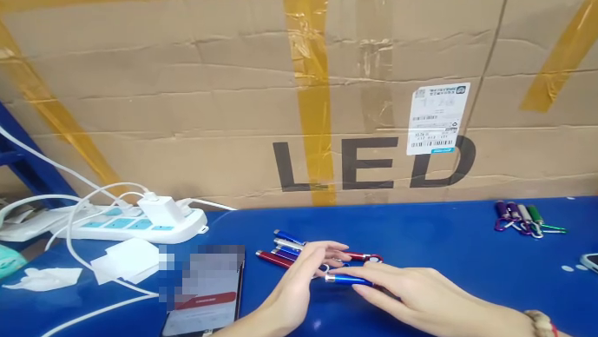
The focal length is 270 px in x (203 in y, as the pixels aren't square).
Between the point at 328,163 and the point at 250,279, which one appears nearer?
the point at 250,279

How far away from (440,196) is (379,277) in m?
0.323

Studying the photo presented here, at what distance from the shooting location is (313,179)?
1.608 ft

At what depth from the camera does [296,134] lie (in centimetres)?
45.0

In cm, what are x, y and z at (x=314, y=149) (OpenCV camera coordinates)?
(2.8, -3.7, 46.2)

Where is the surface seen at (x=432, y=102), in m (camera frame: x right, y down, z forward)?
(0.191, -0.121, 0.406)

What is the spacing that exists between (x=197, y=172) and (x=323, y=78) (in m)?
0.284

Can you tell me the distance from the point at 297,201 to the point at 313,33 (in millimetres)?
326

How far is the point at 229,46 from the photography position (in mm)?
392

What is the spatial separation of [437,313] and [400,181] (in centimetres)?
31.7

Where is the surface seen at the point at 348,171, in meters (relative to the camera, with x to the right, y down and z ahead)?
(0.087, 0.010, 0.477)

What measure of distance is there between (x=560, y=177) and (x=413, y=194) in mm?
257

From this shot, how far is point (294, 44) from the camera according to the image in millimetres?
386

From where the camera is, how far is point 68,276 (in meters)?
0.343

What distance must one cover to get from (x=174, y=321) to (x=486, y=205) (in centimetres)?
51.2

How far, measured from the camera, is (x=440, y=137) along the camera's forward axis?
433mm

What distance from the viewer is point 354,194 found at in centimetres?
49.9

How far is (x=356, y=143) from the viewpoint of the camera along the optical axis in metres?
0.453

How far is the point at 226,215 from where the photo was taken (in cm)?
51.4

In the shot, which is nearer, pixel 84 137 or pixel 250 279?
pixel 250 279
